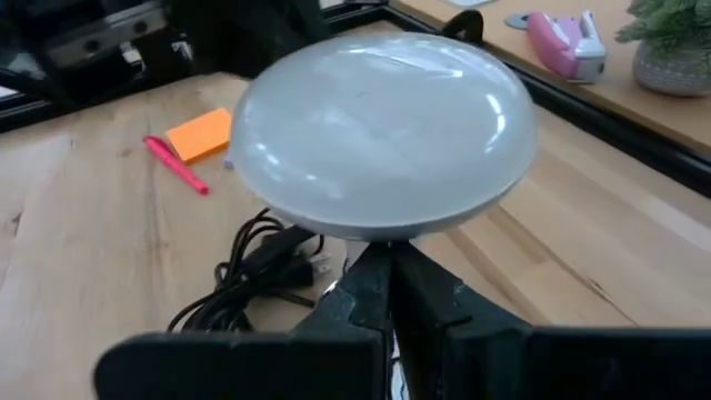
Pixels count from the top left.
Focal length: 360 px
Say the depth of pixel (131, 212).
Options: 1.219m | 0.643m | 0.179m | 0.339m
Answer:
0.339m
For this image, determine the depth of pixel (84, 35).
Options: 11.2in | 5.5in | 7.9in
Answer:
5.5in
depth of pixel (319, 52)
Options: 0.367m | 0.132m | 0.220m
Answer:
0.132m
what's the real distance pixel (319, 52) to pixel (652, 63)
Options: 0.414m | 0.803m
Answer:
0.414m
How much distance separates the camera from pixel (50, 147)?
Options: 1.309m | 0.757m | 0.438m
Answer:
0.438m
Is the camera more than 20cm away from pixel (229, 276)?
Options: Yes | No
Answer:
Yes
